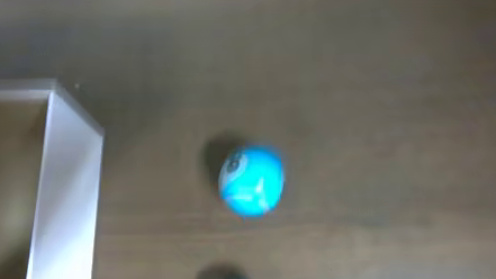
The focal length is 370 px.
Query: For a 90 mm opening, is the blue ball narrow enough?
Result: Yes
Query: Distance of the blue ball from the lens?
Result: Approximately 312 mm
